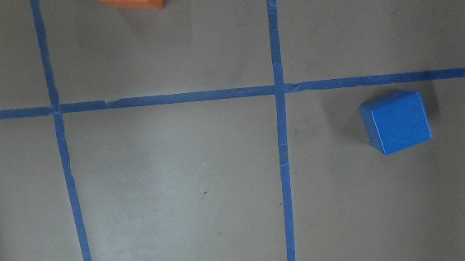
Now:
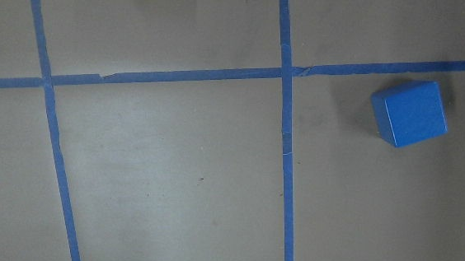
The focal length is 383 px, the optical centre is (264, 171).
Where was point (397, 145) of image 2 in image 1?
[386, 152]
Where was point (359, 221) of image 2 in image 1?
[355, 224]
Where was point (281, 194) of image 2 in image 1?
[281, 203]
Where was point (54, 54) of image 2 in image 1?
[61, 84]
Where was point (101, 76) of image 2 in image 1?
[106, 102]
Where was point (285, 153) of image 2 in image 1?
[282, 164]
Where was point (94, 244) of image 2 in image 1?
[107, 259]
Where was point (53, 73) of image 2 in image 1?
[61, 102]
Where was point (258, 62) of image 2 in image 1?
[252, 82]
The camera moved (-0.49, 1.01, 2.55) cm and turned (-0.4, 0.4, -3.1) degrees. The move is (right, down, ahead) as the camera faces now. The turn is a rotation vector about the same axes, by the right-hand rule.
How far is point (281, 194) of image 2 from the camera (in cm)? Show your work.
Same point in image 1: (281, 203)
Lens distortion: small
With the camera's turn undone = (281, 203) rotated by (0.4, -0.4, 3.1) degrees = (277, 201)
Disparity in y = 201 − 194 = 7 px, too small to triangulate
Depth by eye ≈ 42.0 cm
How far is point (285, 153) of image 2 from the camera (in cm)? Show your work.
Same point in image 1: (282, 164)
Lens distortion: small
With the camera's turn undone = (282, 164) rotated by (0.4, -0.4, 3.1) degrees = (280, 162)
Disparity in y = 162 − 153 = 9 px, too small to triangulate
Depth by eye ≈ 40.8 cm
